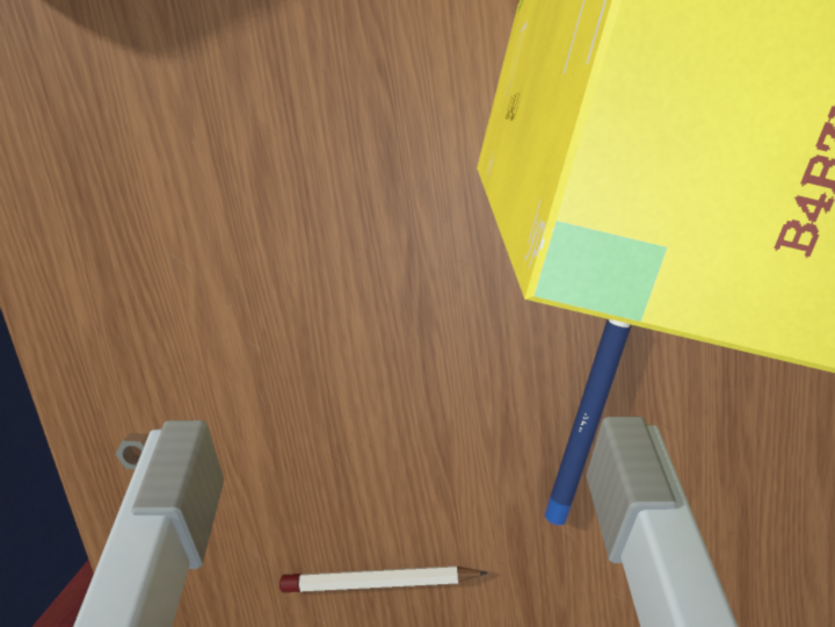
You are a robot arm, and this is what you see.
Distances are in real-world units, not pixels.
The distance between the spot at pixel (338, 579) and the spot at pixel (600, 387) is 17.1cm.
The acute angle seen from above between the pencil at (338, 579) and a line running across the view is 7°.
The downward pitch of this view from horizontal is 72°.
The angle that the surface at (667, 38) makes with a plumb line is 90°.
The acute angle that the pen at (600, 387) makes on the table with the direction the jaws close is 78°.
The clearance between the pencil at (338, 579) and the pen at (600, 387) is 4.5cm.
